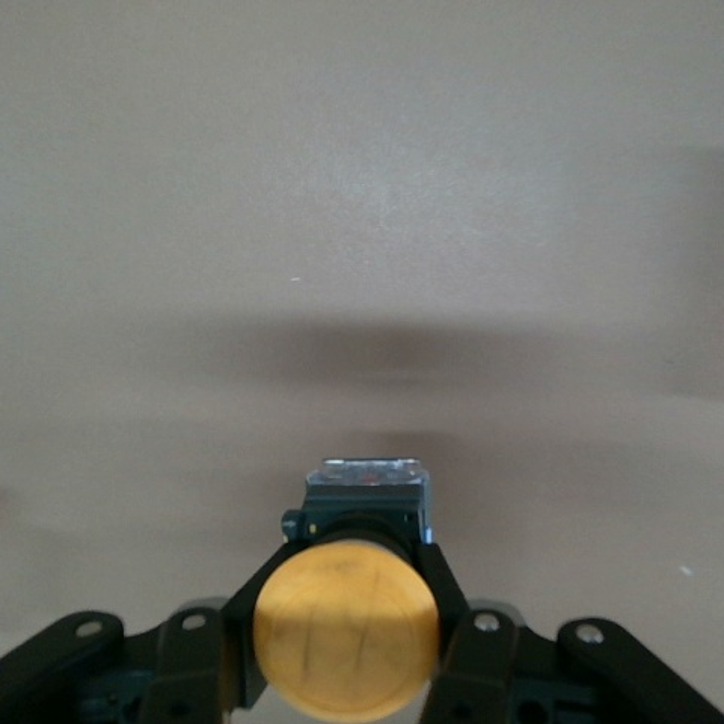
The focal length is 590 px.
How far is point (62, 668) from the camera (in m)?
0.101
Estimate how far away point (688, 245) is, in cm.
26.5
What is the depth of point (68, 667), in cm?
10.0
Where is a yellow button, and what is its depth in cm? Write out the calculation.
Position in the image: (346, 614)
Edges: (254, 631), (438, 631)
Span in pixels = 438 - 254 = 184 px
Real span ≈ 3.8 cm
Depth = focal length · real span / span in pixels = 590 · 3.8 / 184 = 12.2 cm
